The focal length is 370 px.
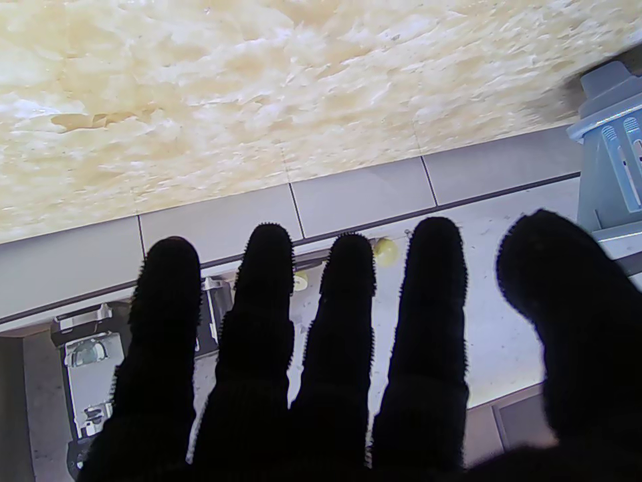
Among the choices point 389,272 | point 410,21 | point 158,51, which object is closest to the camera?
point 158,51

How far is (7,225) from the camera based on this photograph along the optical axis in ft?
1.444

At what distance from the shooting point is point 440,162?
25.47 inches

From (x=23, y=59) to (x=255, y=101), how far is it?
0.158 meters

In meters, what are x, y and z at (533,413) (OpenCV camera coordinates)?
(0.363, 0.294, 0.622)

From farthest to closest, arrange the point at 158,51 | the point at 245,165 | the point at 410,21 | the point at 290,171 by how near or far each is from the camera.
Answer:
the point at 290,171 → the point at 245,165 → the point at 410,21 → the point at 158,51

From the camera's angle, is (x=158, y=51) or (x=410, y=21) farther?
(x=410, y=21)

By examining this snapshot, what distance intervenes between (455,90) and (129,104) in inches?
12.61

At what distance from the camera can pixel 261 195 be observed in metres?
0.575

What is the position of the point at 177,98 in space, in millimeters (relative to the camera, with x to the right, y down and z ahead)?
(-110, -109, 279)

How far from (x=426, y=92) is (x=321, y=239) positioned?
26.9 cm

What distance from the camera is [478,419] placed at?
60.8 cm

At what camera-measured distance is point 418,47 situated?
0.962ft

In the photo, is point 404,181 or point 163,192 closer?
point 163,192

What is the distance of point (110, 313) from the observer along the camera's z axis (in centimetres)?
49.6

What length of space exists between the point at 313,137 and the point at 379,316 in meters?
0.303

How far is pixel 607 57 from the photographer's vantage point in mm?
407

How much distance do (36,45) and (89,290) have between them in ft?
1.278

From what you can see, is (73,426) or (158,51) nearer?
(158,51)

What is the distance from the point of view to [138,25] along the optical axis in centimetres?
20.2

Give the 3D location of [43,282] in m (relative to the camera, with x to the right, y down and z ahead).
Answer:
(-0.386, 0.058, 0.504)

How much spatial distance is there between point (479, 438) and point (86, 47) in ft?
2.333

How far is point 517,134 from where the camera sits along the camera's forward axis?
640 mm
